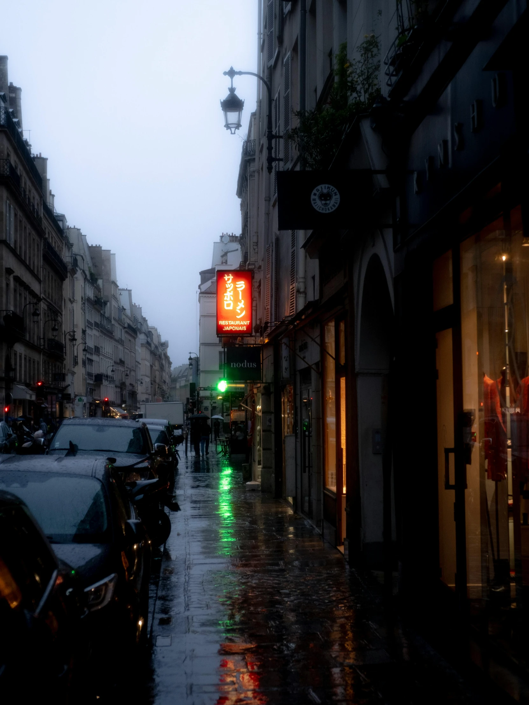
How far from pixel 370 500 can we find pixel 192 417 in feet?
92.8

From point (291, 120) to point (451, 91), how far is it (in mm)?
13046

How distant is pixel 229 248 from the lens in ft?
228

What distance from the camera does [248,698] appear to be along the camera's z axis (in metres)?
5.84

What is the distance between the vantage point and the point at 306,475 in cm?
1602

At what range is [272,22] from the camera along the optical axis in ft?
74.8

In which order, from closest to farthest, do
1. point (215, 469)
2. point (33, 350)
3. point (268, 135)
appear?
point (268, 135) < point (215, 469) < point (33, 350)

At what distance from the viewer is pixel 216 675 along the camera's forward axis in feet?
20.8

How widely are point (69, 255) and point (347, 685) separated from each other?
76079 millimetres

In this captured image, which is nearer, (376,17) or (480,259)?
(480,259)

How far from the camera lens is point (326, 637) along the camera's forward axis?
738 centimetres

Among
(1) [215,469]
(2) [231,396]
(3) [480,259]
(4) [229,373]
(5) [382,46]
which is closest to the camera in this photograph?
(3) [480,259]

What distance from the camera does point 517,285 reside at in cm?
593

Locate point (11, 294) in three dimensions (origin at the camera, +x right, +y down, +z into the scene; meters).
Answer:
(-15.30, -3.54, 50.88)

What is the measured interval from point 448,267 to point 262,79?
1265 cm

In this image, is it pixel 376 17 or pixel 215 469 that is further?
pixel 215 469

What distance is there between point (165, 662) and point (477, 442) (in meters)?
3.07

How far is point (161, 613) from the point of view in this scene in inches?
329

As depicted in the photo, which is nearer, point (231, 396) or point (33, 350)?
point (231, 396)

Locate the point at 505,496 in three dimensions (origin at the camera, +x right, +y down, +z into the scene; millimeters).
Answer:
(1769, 1053, 6152)

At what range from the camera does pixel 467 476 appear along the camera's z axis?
7066 mm

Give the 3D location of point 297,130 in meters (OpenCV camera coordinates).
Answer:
(0.47, -3.16, 11.95)

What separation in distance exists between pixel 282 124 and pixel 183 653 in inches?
618
